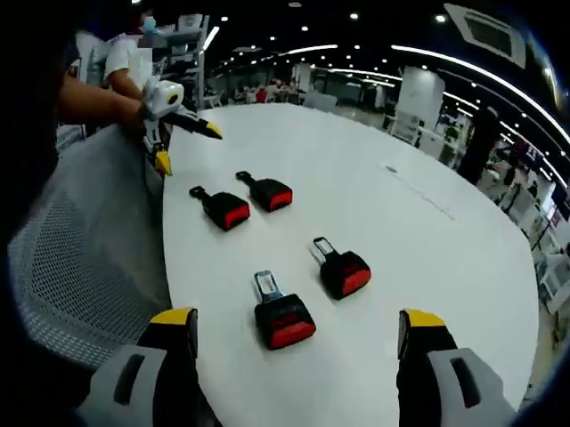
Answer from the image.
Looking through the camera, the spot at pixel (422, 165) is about 65.9 centimeters away.
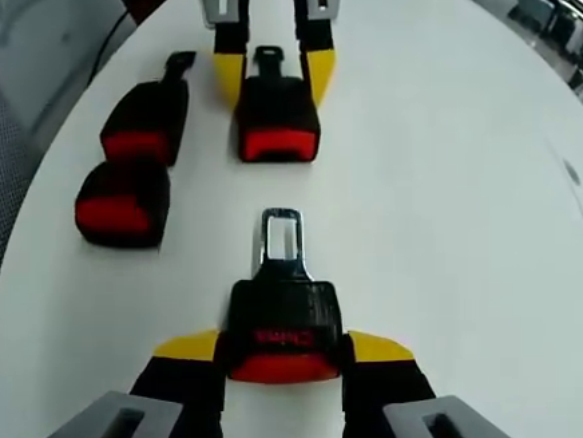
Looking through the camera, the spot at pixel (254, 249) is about 16.1 centimeters away.
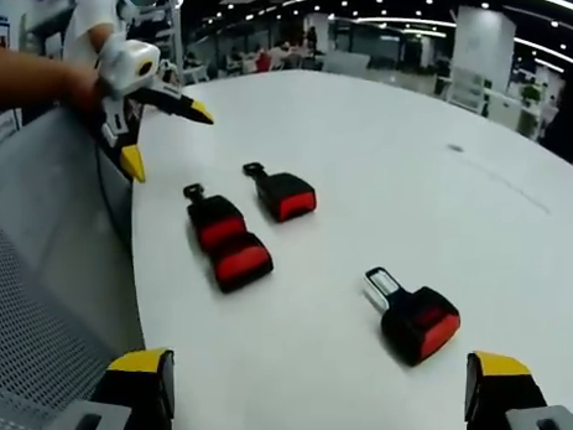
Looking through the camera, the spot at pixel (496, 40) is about 274.7 centimeters away.
